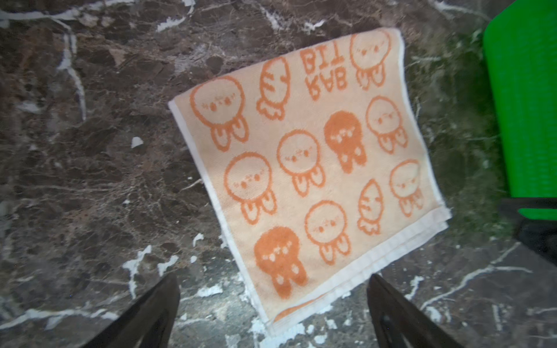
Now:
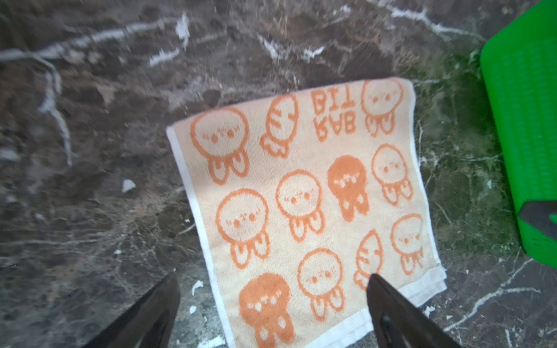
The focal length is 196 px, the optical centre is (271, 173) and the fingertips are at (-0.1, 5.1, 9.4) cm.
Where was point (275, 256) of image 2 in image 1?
[282, 211]
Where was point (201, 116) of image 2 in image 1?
[199, 87]
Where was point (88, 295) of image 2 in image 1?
[100, 238]
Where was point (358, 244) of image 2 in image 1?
[359, 194]
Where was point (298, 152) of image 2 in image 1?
[294, 113]
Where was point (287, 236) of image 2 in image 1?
[291, 192]
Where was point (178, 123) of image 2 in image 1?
[178, 96]
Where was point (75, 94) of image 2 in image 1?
[89, 55]
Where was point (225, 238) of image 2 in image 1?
[234, 199]
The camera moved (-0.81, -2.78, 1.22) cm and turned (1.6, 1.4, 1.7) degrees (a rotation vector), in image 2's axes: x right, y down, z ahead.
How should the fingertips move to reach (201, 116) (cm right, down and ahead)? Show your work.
Match in image 1: (199, 87)
Lens distortion: small, but non-square pixels can throw off triangulation
Depth by eye ≈ 16.6 cm
Right of the camera ≈ -5.9 cm
Down from the camera ≈ -4.5 cm
Offset = (right, down, depth) - fingertips = (-5.9, -4.5, 16.6) - (-0.1, 5.1, 9.4) = (-5.8, -9.6, 7.2) cm
Between the fingers? no
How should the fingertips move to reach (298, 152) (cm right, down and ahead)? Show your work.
Match in image 1: (294, 113)
Lens distortion: small, but non-square pixels can throw off triangulation
Depth by eye ≈ 19.8 cm
Right of the camera = (x - centre x) * depth / focal length = (298 - 271) * 19.8 / 196 = 2.7 cm
Down from the camera = (y - centre y) * depth / focal length = (152 - 173) * 19.8 / 196 = -2.1 cm
Offset = (right, down, depth) - fingertips = (2.7, -2.1, 19.8) - (-0.1, 5.1, 9.4) = (2.8, -7.2, 10.4) cm
Between the fingers? no
